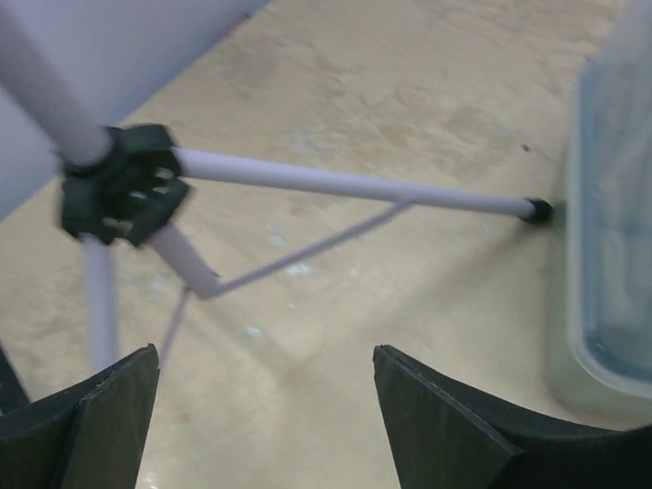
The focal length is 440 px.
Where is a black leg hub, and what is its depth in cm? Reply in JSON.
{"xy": [122, 194], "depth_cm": 18.2}
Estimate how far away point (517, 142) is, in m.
0.397
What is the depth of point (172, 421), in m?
0.351
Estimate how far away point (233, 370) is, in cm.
35.9
